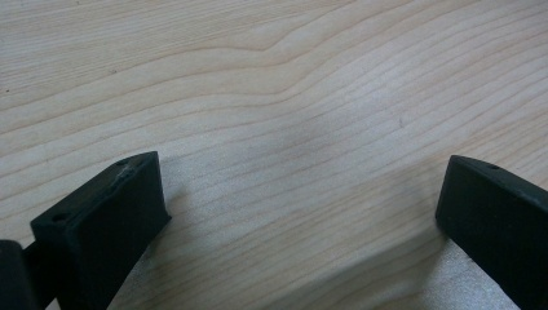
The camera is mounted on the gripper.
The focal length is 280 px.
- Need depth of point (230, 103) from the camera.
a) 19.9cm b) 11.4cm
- b) 11.4cm
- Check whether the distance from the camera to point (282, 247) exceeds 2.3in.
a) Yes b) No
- a) Yes
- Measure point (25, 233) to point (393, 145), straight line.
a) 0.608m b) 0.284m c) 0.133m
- c) 0.133m
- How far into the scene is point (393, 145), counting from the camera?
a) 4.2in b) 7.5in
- a) 4.2in
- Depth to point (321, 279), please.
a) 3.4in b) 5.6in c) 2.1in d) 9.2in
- a) 3.4in
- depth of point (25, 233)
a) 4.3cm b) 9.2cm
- b) 9.2cm
